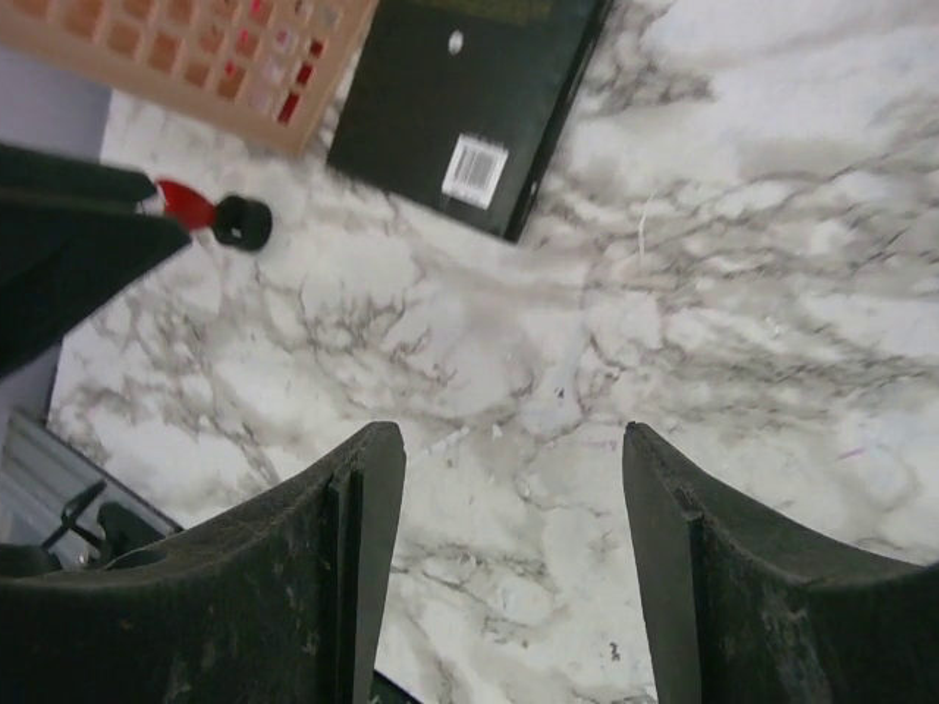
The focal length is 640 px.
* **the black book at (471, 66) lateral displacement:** Left 3 cm.
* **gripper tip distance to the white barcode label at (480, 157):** 25 cm.
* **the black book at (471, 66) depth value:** 36 cm.
